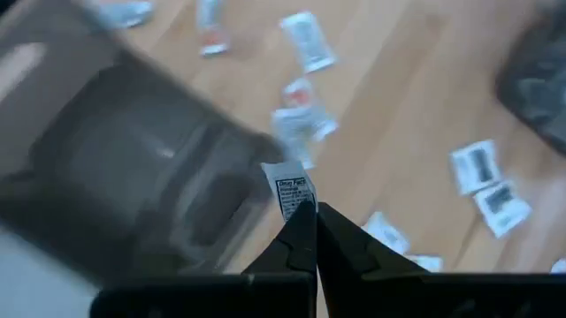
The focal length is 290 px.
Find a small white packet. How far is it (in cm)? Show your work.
Position in the image: (299, 25)
Edges: (296, 47), (322, 34)
Size in the image = √((322 − 296)² + (47 − 34)²) = 29 px
True size ≈ 3.1 cm
Distance from the camera = focal length × true size ÷ size in the image = 290 × 3.1 ÷ 29 = 31.0 cm
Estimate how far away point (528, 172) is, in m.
0.330
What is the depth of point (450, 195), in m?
0.307
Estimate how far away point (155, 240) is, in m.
0.249
